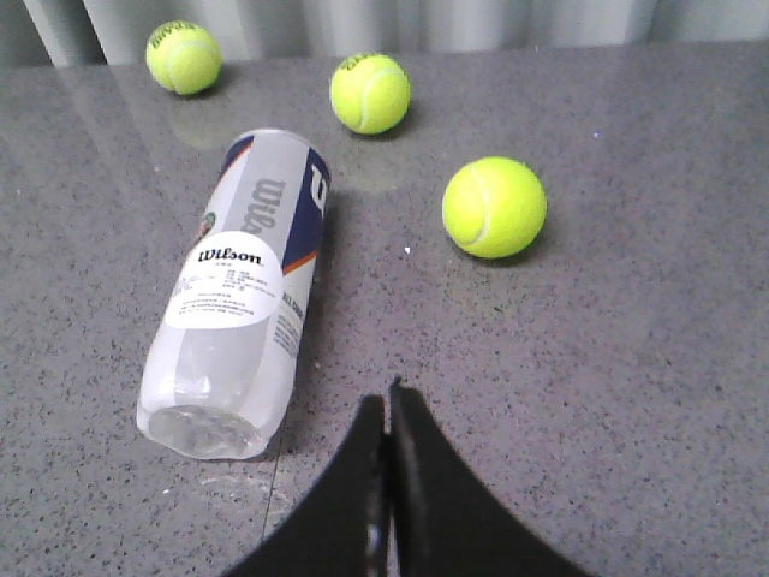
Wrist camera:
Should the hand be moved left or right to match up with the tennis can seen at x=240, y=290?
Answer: Left, judging by the image.
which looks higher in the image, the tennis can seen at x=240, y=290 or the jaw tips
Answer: In the image, the tennis can seen at x=240, y=290 appears higher than the jaw tips.
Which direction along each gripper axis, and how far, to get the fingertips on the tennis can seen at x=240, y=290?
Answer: Shift 3.0 inches left, 1.7 inches down and 7.2 inches forward.
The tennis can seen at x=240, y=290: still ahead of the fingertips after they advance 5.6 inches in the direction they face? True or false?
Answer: true
